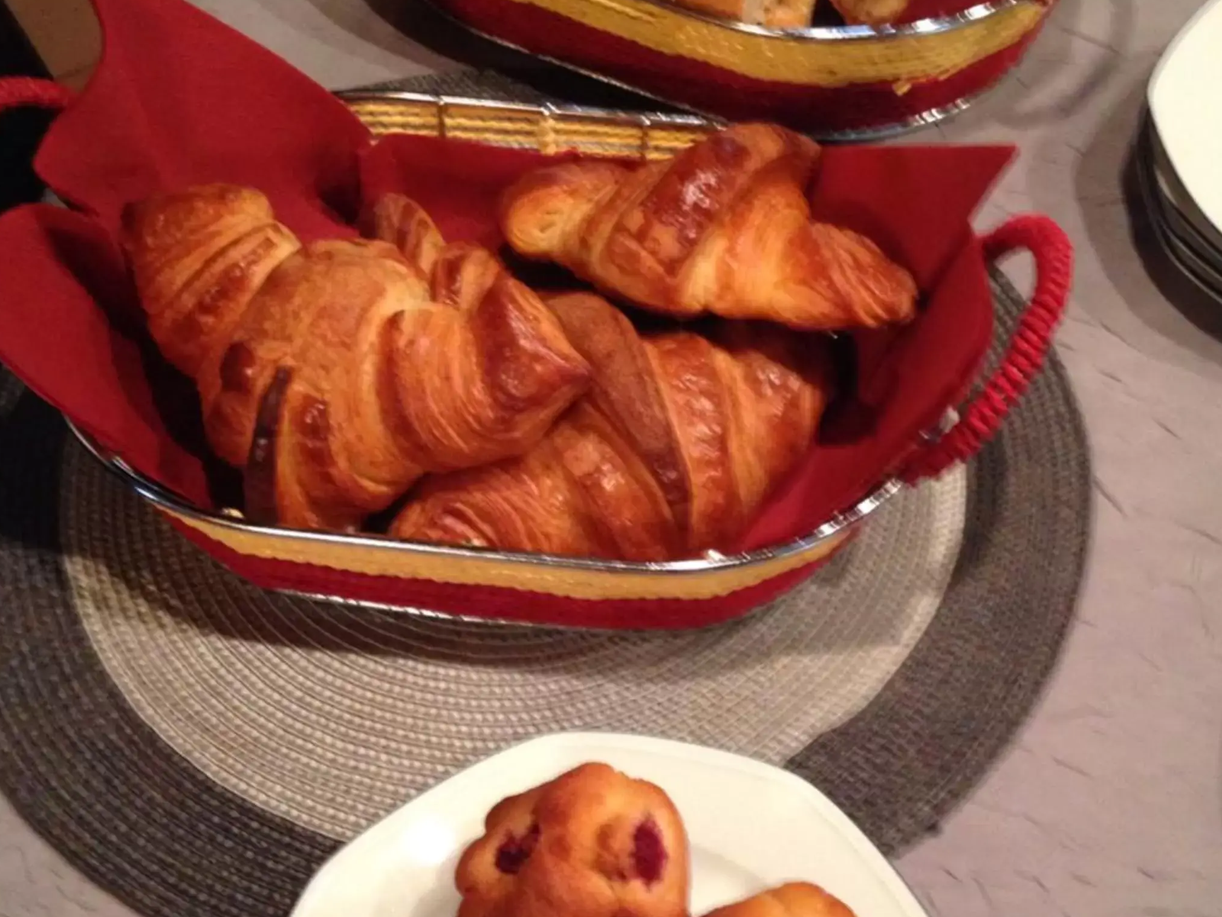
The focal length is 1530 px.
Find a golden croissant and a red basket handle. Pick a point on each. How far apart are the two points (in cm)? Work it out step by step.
Golden croissant: pixel (344, 348), depth ≈ 47.4 cm
Red basket handle: pixel (1017, 348), depth ≈ 44.7 cm
Difference in the image plane ≈ 20.2 cm
Depth difference = 47.4 - 44.7 = 2.7 cm
Distance = sqrt(difference in the image plane^2 + depth difference^2) = sqrt(20.2^2 + 2.7^2) = 20.4 cm
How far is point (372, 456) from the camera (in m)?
0.479
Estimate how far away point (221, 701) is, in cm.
50.6
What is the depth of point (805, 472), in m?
0.530
